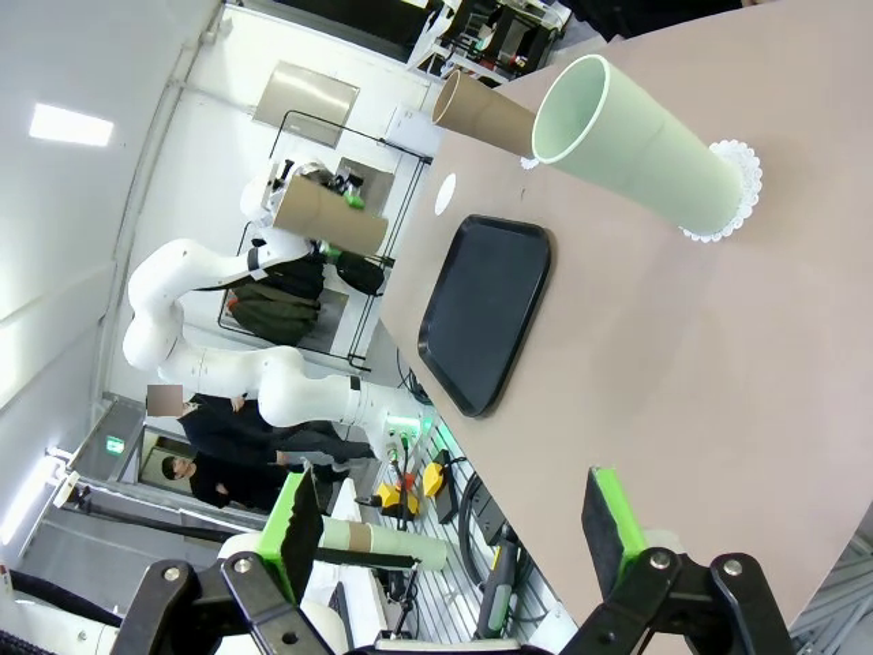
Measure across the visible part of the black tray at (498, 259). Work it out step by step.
Actual size ≈ 26.2 cm
Edge pixels: (448, 392), (514, 223)
Size in the image = √((514 − 448)² + (392 − 223)²) = 181 px
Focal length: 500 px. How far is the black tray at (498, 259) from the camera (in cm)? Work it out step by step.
Distance from the camera = focal length × actual size / size in the image = 500 × 26.2 / 181 = 72.4 cm
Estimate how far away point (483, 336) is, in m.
0.689
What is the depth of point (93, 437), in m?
3.756
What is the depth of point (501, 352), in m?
0.628
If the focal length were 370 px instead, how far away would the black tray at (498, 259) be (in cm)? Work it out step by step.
Distance from the camera = focal length × actual size / size in the image = 370 × 26.2 / 181 = 53.6 cm
